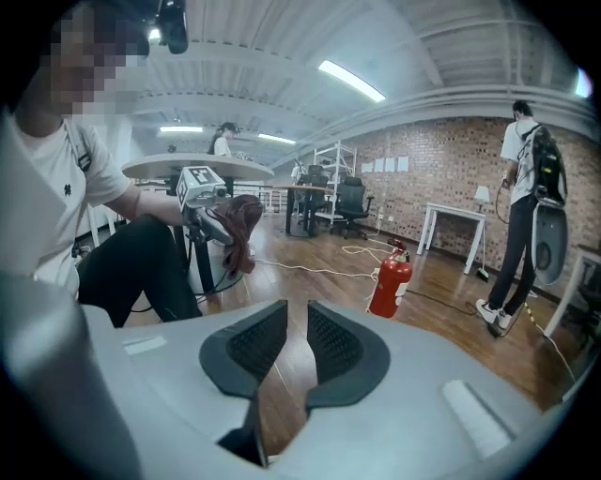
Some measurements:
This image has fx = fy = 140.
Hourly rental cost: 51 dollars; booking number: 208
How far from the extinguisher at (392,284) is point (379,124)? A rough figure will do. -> Around 3.4 m, point to point.
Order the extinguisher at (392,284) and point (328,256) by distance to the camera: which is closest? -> Pretty sure it's the extinguisher at (392,284).
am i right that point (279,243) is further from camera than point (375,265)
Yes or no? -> yes
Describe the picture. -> A gripper's dark jaws point into a wide room with a wood floor, where a person sits at the left near a device holding a brown cloth, a red fire extinguisher stands on the floor, and another person stands by a brick wall.
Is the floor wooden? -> Yes, it looks wooden.
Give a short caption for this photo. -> Gripper view of a busy workspace
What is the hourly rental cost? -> 51 dollars
